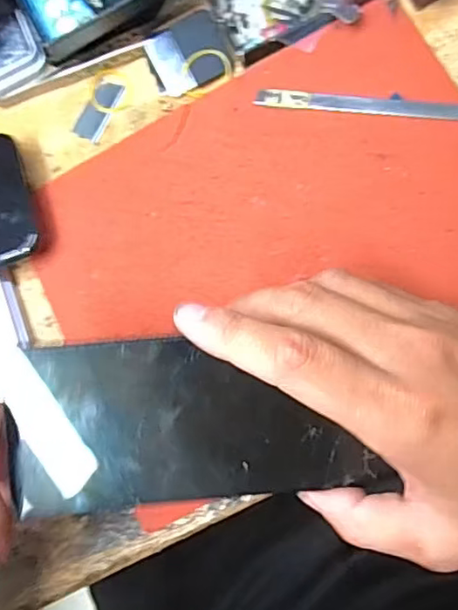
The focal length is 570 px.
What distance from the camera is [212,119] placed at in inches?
12.85

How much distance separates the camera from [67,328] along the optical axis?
325 millimetres

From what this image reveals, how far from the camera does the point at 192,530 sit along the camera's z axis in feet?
0.985

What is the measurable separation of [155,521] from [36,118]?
0.247 m

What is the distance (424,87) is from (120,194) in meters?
0.179

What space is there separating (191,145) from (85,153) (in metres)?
0.067

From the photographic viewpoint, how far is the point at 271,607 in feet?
1.422

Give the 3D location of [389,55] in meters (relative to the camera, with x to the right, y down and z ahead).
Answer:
(0.089, -0.138, 0.312)

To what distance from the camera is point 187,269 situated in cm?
31.6

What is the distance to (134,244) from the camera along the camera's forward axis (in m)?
0.325

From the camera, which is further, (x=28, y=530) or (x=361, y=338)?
(x=28, y=530)

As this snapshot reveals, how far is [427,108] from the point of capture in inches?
11.95

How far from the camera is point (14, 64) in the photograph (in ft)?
1.145

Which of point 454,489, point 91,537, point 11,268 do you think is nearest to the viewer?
point 454,489

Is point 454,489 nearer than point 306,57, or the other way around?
point 454,489

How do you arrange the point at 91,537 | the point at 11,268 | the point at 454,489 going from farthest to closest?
the point at 11,268 > the point at 91,537 > the point at 454,489

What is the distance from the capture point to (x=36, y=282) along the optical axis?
33.8 centimetres

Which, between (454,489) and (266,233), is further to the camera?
(266,233)

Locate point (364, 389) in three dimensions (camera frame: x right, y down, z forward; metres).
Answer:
(0.046, 0.028, 0.192)

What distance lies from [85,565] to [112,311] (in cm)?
13.4

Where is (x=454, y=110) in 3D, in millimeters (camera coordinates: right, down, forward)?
(120, -104, 300)

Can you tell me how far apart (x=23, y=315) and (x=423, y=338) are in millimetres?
228

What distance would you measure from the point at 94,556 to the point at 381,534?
0.515 ft
